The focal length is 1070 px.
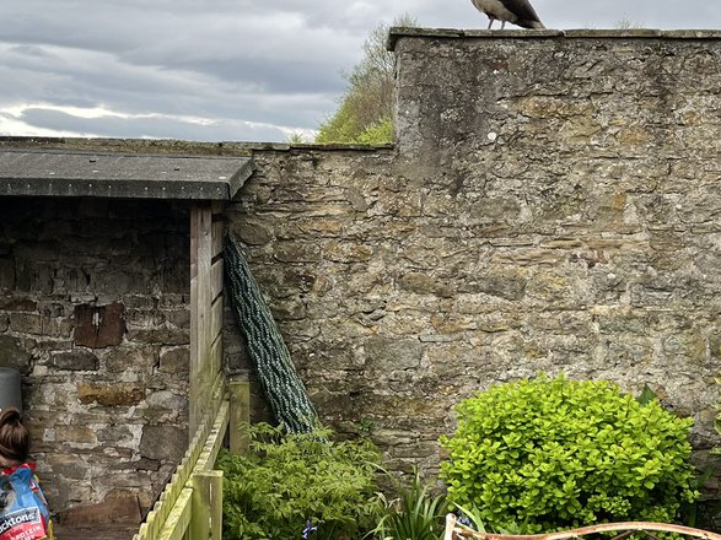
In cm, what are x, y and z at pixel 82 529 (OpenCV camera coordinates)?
(-175, 164, 661)

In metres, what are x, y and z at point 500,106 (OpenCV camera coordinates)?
(0.83, -0.98, 6.45)

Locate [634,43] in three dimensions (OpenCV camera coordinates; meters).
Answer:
(1.61, -1.34, 6.44)

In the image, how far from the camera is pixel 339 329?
6590mm

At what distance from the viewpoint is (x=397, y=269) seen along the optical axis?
656cm

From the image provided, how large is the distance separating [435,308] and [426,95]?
50.9 inches

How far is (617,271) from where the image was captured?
659cm

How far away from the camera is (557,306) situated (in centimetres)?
660

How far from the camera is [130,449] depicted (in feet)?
21.7

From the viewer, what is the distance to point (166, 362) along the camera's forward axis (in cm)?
656

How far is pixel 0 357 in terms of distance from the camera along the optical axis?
6.53 meters

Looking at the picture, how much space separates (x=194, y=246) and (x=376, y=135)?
7.13 metres

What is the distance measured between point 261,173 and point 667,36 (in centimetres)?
253

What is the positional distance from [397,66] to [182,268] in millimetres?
1787

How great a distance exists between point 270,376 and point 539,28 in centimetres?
260

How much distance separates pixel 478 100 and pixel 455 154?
35 centimetres

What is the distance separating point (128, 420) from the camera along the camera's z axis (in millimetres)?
6601

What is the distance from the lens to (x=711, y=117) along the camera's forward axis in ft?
21.3
